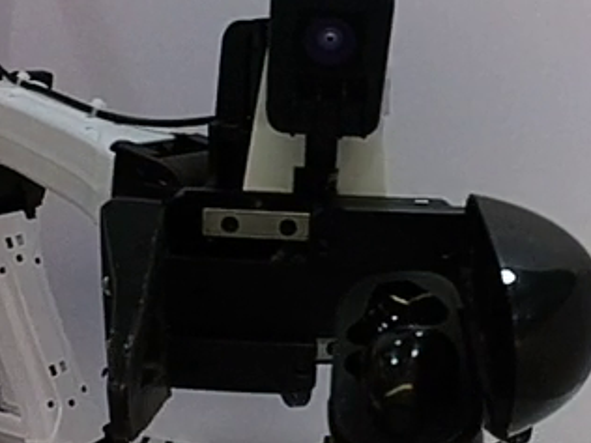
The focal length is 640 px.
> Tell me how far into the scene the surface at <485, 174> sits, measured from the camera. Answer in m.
0.595 metres.
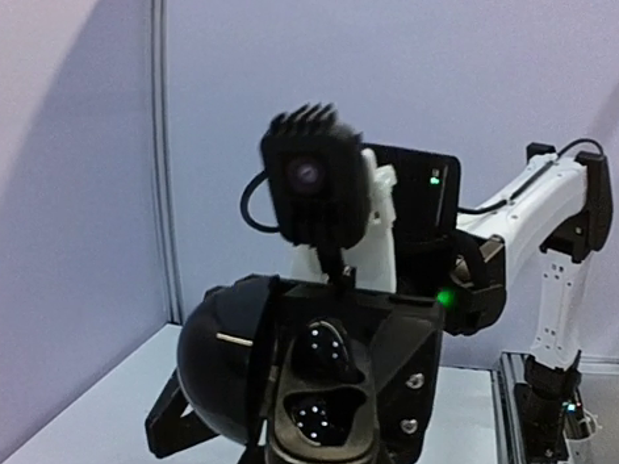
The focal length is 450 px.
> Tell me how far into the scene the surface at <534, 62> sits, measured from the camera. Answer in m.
0.674 metres.
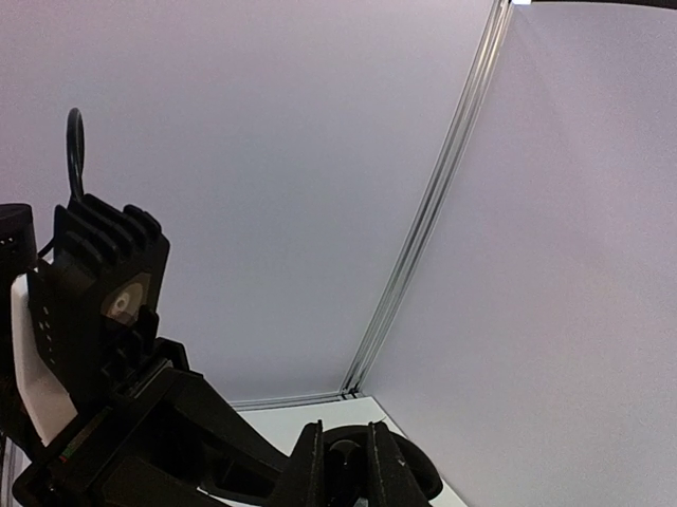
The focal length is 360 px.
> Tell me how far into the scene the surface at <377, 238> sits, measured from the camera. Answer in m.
0.687 metres.
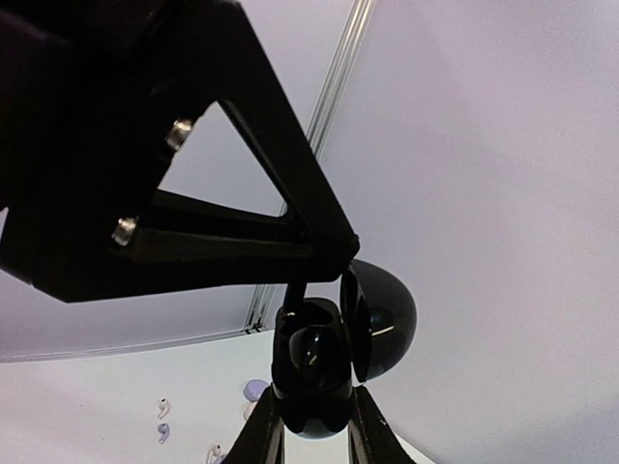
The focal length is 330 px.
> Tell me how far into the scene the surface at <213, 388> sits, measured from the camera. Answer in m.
0.499 metres.
